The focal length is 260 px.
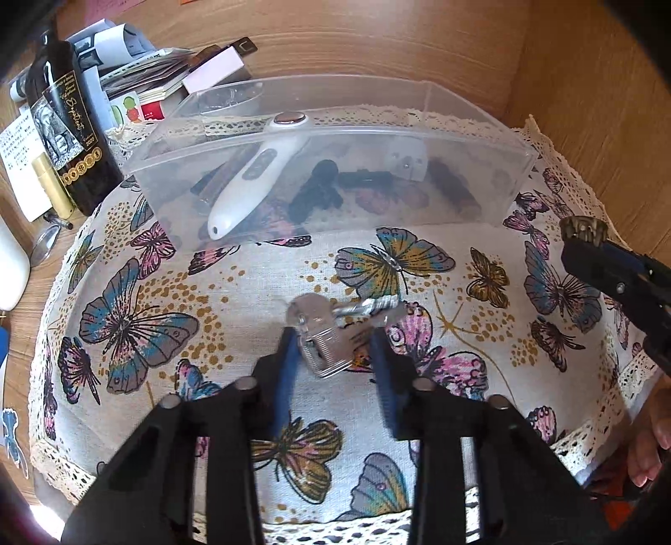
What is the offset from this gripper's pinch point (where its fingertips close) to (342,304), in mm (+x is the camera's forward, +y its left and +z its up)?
(7, -3, 17)

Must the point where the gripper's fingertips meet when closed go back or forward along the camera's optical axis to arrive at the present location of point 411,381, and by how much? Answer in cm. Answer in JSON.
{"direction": "back", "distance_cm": 5.1}

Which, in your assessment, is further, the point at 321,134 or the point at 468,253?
the point at 468,253

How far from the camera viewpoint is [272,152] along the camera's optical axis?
109 millimetres

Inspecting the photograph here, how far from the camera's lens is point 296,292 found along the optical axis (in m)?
0.140

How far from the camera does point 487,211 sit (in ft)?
0.583

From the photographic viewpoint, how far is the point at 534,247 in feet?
0.577

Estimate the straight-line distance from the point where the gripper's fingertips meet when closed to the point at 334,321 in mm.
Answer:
10

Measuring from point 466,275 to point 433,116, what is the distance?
200 millimetres

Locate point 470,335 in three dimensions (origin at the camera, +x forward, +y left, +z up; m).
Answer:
(0.129, -0.076, -0.037)

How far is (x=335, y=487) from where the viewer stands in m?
0.082

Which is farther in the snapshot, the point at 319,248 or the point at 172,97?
the point at 172,97

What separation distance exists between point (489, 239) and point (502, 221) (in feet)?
0.115

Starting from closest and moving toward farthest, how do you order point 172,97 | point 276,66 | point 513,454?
point 513,454, point 172,97, point 276,66

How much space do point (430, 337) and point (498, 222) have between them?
13.3cm

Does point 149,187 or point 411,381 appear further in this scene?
point 149,187

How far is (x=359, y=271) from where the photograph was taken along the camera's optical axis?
0.150 metres

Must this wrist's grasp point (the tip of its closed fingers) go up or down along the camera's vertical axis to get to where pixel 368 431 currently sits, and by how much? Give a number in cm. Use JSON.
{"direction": "down", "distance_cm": 3.8}

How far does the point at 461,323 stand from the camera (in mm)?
134

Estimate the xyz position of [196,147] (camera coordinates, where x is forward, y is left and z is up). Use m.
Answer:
(0.096, 0.064, 0.057)

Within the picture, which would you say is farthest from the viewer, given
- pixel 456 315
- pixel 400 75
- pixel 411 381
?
pixel 400 75

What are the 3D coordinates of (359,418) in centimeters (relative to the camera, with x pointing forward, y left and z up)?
(10.3, -1.0, -6.7)

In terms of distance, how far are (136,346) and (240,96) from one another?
24.5 centimetres

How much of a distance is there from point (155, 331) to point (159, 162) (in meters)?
0.092

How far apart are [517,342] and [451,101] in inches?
8.90

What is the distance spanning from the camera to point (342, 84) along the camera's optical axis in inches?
8.47

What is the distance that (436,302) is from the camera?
0.141m
